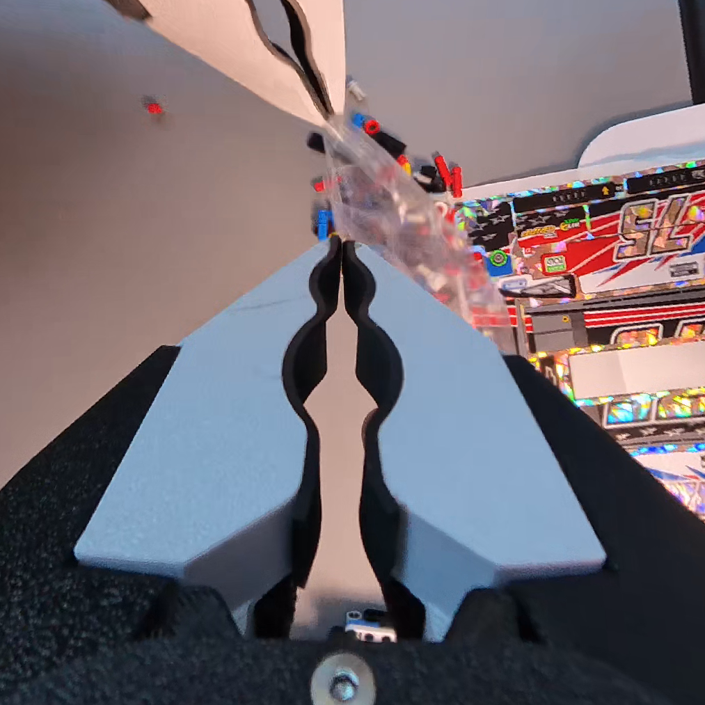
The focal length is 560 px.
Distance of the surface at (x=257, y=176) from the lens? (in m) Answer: Approximately 0.289 metres
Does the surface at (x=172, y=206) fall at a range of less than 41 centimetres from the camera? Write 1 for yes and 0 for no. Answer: 1
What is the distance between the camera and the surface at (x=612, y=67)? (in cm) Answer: Approximately 26.9 centimetres
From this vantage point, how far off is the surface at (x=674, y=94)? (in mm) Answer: Approximately 267 millimetres
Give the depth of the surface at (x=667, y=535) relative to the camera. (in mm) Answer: Approximately 70 millimetres
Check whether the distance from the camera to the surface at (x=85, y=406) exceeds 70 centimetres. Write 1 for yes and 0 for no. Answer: 0
